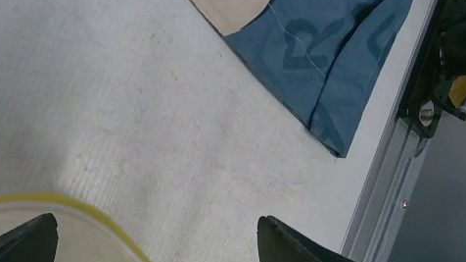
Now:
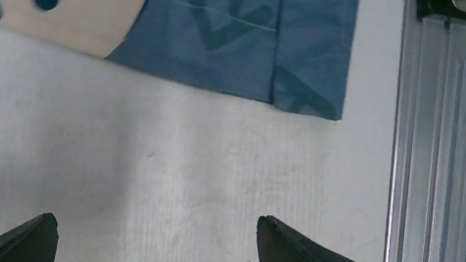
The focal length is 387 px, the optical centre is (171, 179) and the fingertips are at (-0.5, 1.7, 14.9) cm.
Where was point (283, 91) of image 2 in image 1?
[318, 121]
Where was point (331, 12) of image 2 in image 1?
[360, 81]
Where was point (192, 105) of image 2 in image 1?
[259, 102]
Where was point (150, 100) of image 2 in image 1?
[236, 84]
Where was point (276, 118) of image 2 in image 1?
[304, 139]
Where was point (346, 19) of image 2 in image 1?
[366, 91]
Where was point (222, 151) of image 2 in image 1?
[265, 146]
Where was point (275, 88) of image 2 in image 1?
[314, 116]
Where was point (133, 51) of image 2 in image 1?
[242, 42]
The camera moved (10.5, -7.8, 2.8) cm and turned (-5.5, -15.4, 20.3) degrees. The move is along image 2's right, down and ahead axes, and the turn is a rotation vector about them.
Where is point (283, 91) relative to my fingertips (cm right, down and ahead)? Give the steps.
Same point in image 1: (318, 121)
Lens distortion: small
Without the rotation = (318, 121) rotated by (5.5, 15.4, -20.3) degrees = (414, -6)
Shift in x = 414 − 283 = 131 px
Pixels from centre = 414 − 171 = 243 px
Depth = (focal length × move right − pixels from centre × move ahead) / shift = (387 × 10.5 − 243 × 2.8) / 131 = (4063.5 − 680.4) / 131 = 3383.1 / 131 = 25.8 cm
Right of the camera = (x − centre x) × depth / focal length = (283 − 171) × 25.8 / 387 = 7.5 cm
Down from the camera = (y − centre y) × depth / focal length = (91 − 179) × 25.8 / 387 = -5.9 cm
Offset = (right, down, depth) − fingertips = (7.5, -5.9, 25.8) − (-0.5, 1.7, 14.9) = (8.0, -7.6, 10.9) cm
If I closed now, would that point be between the fingertips? no
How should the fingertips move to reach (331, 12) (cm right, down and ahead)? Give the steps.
Same point in image 1: (360, 81)
Lens distortion: small
Without the rotation = (360, 81) rotated by (5.5, 15.4, -20.3) degrees = (454, -76)
Shift in x = 454 − 331 = 123 px
Pixels from centre = 454 − 171 = 283 px
Depth = (focal length × move right − pixels from centre × move ahead) / shift = (387 × 10.5 − 283 × 2.8) / 123 = (4063.5 − 792.4) / 123 = 3271.1 / 123 = 26.6 cm
Right of the camera ≈ 11.2 cm
Down from the camera ≈ -11.6 cm
Offset = (right, down, depth) − fingertips = (11.2, -11.6, 26.6) − (-0.5, 1.7, 14.9) = (11.7, -13.3, 11.7) cm
If I closed now, would that point be between the fingertips? no
